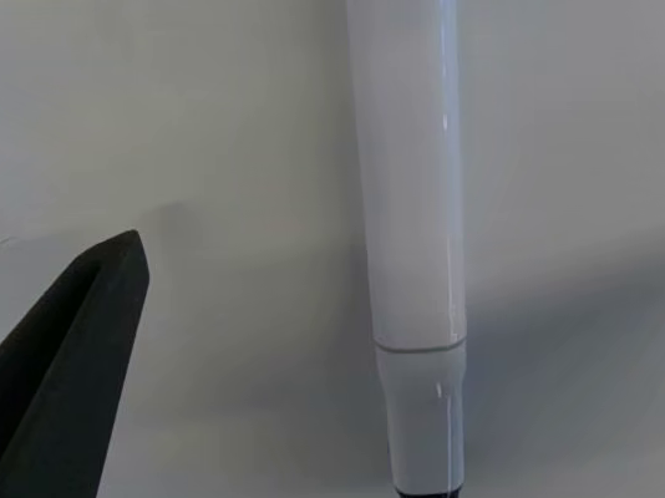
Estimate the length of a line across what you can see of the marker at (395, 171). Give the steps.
Physical span: about 1.6 cm
Edges: (360, 173), (460, 169)
Span in pixels = sqrt((460 - 360)^2 + (173 - 169)^2) = 100 px
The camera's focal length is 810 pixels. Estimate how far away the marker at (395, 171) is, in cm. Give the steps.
Depth = focal length * physical span / span in pixels = 810 * 1.6 / 100 = 13.0 cm
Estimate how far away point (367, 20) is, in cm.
12.1
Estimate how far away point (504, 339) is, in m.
0.154
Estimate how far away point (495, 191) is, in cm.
14.2
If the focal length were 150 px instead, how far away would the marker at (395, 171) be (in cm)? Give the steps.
Depth = focal length * physical span / span in pixels = 150 * 1.6 / 100 = 2.4 cm
